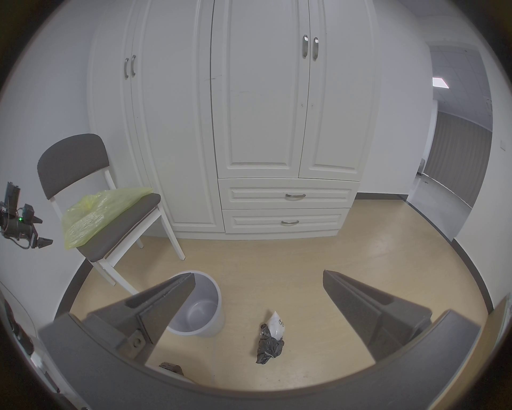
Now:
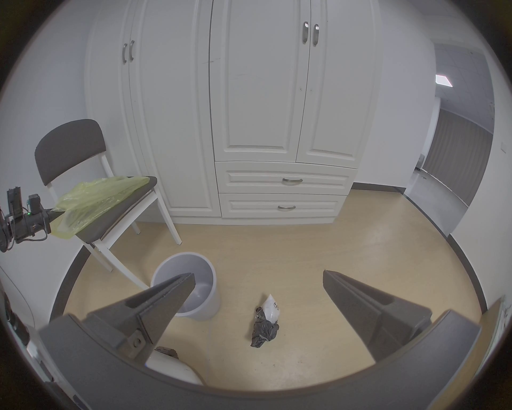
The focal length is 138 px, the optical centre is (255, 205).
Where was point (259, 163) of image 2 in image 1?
[261, 180]
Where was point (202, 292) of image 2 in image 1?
[206, 309]
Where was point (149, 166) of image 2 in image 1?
[153, 183]
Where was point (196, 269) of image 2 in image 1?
[199, 284]
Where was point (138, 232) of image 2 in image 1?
[141, 246]
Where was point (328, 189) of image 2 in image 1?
[331, 203]
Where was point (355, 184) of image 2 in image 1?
[358, 194]
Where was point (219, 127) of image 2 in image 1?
[222, 145]
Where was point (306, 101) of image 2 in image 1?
[307, 117]
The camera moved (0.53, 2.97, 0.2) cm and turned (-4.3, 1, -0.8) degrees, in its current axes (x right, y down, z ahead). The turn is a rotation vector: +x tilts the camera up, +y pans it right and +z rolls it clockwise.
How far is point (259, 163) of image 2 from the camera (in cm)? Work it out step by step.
Match in image 1: (261, 180)
Lens distortion: small
Corrected for the turn = (261, 180) rotated by (4.3, -1, 0.8) degrees = (259, 169)
Parallax in y = 169 - 163 = 6 px, too small to triangulate
Estimated depth ≈ 65.7 cm
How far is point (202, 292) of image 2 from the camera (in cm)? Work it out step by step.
Match in image 1: (206, 309)
Lens distortion: too large to triangulate
Estimated depth ≈ 55.2 cm
